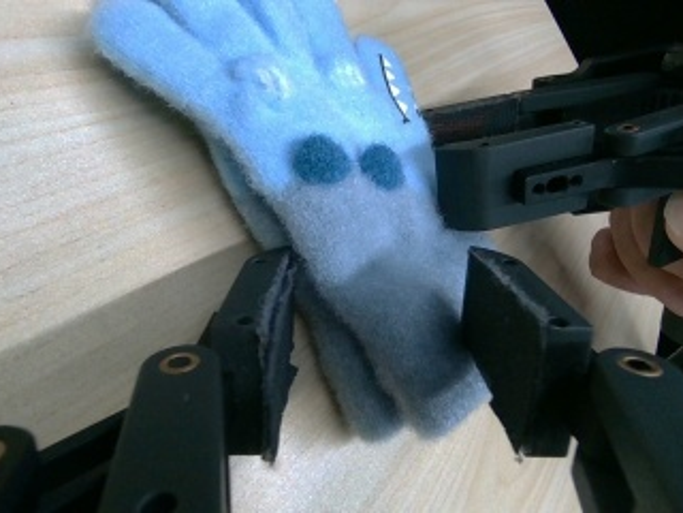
Prompt: Judging from the image, how far is the top glove @ <314, 161> from the spot at <137, 82>?
Response: ~1.8 inches

Prompt: Depth estimate for the spot at <191, 56>, please.
Response: Its depth is about 3.9 inches.

Prompt: How far does the camera sit from the top glove @ <314, 161>?
Response: I'd estimate 4.1 inches.

